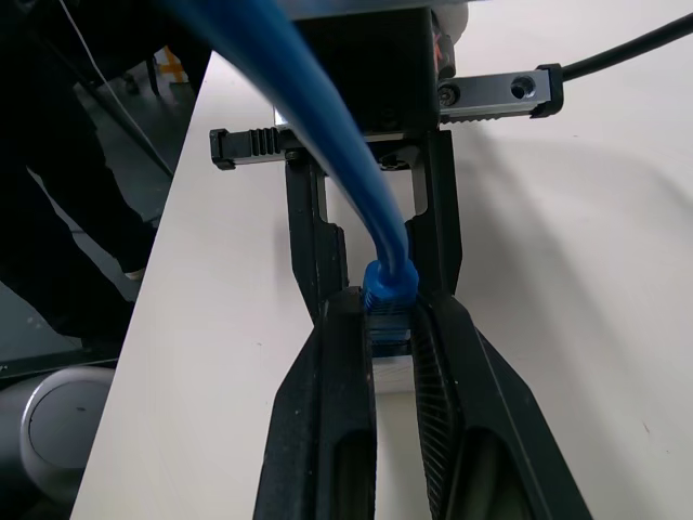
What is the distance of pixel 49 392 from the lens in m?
0.297

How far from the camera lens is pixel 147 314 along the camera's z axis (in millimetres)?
188

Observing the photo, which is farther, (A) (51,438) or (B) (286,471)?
(A) (51,438)

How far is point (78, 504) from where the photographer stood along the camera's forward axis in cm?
14.5

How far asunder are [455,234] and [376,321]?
0.137 ft

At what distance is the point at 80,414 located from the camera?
296 mm

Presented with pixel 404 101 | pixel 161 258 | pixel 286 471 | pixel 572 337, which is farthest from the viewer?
pixel 161 258

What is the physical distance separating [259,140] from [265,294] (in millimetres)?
74

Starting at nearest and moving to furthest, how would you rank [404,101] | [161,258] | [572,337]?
[404,101] → [572,337] → [161,258]

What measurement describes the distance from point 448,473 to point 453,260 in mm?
65

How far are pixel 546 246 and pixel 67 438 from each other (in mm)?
317

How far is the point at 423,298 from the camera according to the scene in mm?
83

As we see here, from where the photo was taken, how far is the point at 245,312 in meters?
0.179

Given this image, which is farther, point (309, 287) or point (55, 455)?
point (55, 455)

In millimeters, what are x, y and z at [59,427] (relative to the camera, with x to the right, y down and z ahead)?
(-192, 113, 286)

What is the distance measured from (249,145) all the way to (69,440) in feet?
0.882

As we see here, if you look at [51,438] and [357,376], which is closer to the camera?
[357,376]

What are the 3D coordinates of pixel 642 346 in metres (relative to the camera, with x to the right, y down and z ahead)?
(0.103, 0.029, 0.145)

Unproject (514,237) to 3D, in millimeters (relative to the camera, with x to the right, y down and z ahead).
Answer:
(73, -10, 181)

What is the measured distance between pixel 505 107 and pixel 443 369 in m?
0.078

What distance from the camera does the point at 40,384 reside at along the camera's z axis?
0.304 metres

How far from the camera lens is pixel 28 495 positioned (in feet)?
0.847

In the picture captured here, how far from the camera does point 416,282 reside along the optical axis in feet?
0.276
